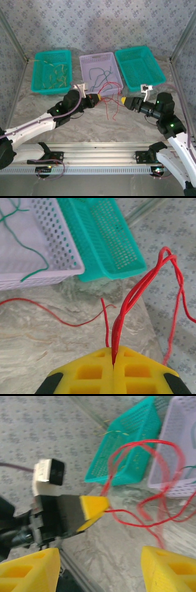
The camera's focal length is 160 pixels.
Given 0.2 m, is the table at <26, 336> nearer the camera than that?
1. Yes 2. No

2

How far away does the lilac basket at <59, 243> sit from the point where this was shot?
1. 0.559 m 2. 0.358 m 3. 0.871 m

2

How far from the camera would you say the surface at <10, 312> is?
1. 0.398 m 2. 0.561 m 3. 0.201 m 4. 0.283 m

4

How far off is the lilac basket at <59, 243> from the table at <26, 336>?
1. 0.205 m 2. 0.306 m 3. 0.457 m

1

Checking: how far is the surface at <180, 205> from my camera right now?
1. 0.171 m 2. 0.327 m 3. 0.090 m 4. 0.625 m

4

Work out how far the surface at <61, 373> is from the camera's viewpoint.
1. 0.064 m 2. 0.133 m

1

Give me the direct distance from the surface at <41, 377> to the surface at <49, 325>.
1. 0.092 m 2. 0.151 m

1

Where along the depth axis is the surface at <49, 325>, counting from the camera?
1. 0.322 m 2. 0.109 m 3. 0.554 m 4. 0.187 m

1

